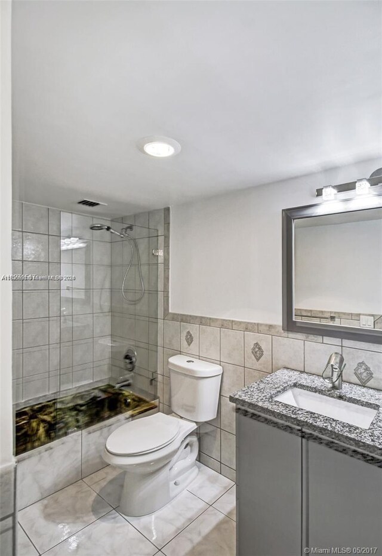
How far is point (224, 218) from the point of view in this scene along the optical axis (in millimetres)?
2223

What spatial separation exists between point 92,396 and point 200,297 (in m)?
1.24

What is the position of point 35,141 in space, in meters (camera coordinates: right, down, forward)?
(-0.73, -0.64, 1.37)

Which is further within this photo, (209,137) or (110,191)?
(110,191)

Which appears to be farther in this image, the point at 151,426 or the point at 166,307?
the point at 166,307

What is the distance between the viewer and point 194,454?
88.6 inches

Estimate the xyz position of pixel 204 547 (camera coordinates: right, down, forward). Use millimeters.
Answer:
(74, 1489, 1619)

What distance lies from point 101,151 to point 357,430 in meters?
1.70

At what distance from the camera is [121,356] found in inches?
106

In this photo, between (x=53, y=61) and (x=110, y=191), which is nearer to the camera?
(x=53, y=61)

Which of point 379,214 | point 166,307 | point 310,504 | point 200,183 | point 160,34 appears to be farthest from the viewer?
point 166,307

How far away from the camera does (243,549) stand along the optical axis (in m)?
1.44

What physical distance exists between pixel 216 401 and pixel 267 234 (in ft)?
4.19

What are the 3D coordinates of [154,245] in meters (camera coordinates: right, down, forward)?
(-0.33, -0.30, 2.71)

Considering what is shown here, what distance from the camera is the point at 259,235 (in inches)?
79.5

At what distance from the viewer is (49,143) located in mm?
1390

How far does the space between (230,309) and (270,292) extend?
354 millimetres

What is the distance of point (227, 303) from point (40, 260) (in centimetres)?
129

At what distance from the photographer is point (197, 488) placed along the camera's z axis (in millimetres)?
2080

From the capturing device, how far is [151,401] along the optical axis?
268cm

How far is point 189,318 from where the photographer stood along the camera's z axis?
96.3 inches

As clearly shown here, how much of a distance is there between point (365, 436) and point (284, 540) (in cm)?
65

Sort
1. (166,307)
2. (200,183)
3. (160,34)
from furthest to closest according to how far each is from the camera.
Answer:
(166,307) → (200,183) → (160,34)
